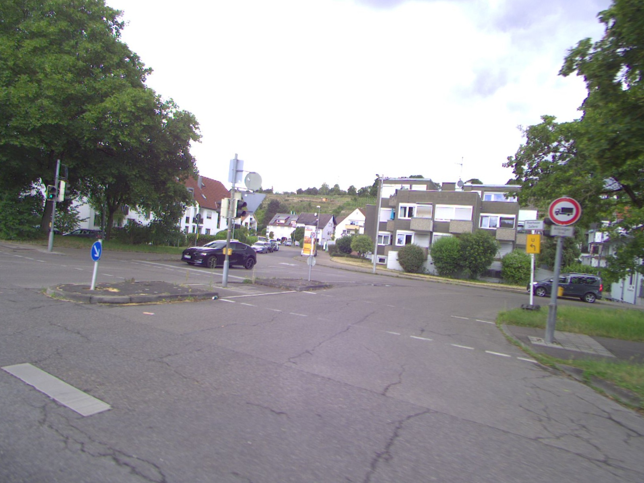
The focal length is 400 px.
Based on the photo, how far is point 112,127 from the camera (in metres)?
17.4

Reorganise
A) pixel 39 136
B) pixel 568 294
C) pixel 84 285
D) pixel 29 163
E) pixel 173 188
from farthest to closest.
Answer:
1. pixel 568 294
2. pixel 173 188
3. pixel 29 163
4. pixel 39 136
5. pixel 84 285

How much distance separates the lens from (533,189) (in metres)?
18.7

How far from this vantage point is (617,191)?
16936 mm

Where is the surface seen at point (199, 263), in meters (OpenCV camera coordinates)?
(-6.05, 1.03, 19.32)

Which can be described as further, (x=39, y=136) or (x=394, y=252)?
(x=394, y=252)

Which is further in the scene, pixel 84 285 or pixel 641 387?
pixel 84 285

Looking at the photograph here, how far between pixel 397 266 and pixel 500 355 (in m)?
33.5

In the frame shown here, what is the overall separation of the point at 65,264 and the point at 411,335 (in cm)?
1198

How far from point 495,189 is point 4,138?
44.3 m

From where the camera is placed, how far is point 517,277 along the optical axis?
111 ft

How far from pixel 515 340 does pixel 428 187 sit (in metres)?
38.9

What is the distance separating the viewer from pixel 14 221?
707 inches

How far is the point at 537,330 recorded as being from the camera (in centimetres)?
1041

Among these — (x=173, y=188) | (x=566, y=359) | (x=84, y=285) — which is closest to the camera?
(x=566, y=359)

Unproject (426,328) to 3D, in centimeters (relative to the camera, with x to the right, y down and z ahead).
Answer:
(241, 193, 919)

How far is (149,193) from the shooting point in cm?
2134

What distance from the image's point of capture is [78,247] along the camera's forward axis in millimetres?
19748

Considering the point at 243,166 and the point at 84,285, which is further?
the point at 243,166

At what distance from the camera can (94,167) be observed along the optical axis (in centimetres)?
1944

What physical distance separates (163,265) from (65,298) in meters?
10.9

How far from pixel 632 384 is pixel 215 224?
64.7 metres

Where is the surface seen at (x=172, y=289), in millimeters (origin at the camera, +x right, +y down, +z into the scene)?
(-3693, 1137, 9649)
